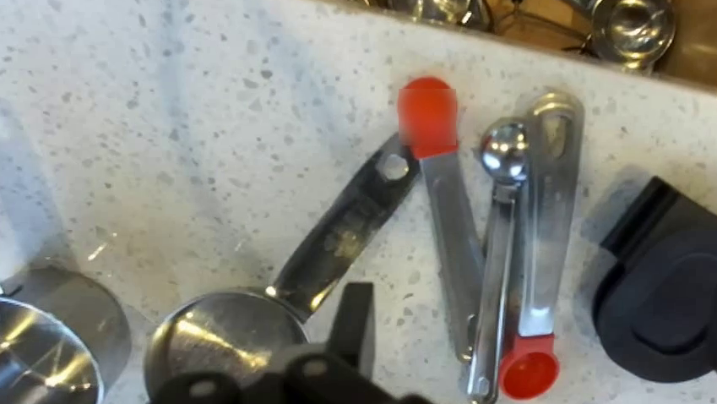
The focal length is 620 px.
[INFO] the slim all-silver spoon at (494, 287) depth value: 0.22 meters
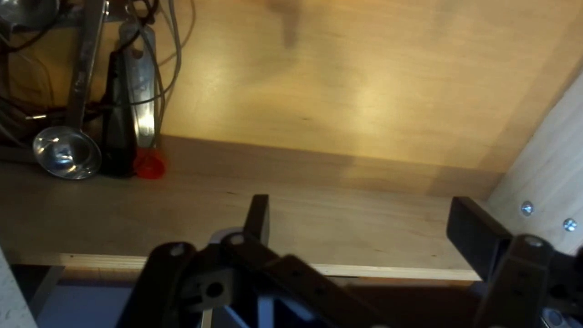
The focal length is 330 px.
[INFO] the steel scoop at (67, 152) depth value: 0.23 meters
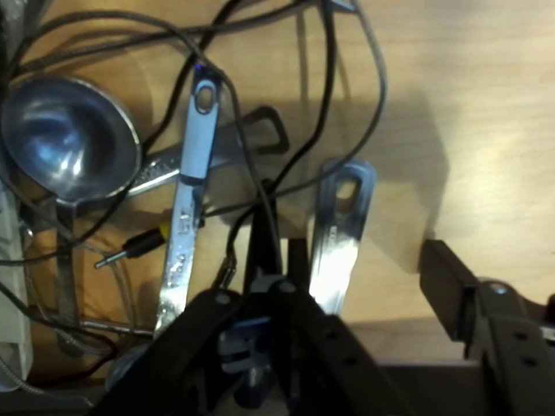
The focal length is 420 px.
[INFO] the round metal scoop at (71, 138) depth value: 0.14 meters
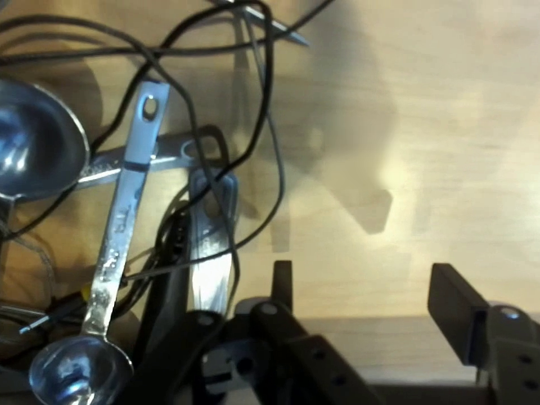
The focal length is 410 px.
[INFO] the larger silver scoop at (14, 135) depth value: 0.14 meters
